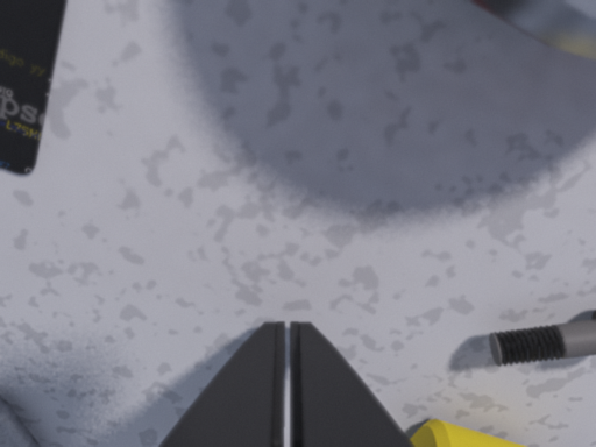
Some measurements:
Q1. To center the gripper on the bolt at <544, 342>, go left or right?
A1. right

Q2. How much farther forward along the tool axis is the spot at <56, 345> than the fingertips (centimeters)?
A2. approximately 0.6 centimeters

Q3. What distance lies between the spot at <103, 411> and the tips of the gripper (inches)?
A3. approximately 2.5 inches

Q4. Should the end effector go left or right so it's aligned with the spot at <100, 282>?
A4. left

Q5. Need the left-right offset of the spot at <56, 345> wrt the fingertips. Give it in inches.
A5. 2.3 inches to the left

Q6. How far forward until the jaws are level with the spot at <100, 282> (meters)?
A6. approximately 0.005 meters

